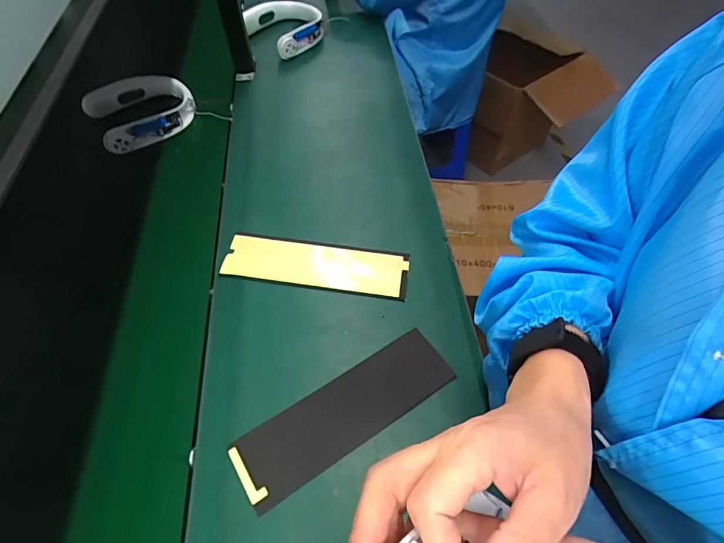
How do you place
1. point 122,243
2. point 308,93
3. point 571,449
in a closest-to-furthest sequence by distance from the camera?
point 571,449
point 308,93
point 122,243

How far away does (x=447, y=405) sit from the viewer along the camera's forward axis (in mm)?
560

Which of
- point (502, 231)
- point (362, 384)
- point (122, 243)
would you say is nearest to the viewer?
point (362, 384)

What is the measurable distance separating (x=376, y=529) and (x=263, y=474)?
36.6 centimetres

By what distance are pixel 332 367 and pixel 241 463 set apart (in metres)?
0.165

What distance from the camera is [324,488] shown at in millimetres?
497

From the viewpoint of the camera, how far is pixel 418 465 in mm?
195

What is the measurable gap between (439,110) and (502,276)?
1329 mm

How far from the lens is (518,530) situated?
0.174 meters

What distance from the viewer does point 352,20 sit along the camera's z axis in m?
1.186

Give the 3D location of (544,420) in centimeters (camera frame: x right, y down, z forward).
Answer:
(9.2, 7.5, 20.8)

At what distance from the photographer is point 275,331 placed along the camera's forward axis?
0.617 metres

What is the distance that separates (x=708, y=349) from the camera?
18.0 cm

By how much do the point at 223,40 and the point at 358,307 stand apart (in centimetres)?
73.4

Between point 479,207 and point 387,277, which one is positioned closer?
point 387,277

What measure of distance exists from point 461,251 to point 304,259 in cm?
60.5

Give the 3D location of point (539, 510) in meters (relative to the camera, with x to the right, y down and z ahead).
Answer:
(0.077, 0.104, 0.180)

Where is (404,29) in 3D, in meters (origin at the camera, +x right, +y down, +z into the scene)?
(0.138, -0.798, 1.359)

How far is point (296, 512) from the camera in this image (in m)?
0.482

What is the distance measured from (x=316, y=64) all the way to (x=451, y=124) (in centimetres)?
70.5

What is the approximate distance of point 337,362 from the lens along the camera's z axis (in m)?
0.586

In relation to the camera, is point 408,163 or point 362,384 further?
point 408,163

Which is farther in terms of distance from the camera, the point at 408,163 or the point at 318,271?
the point at 408,163
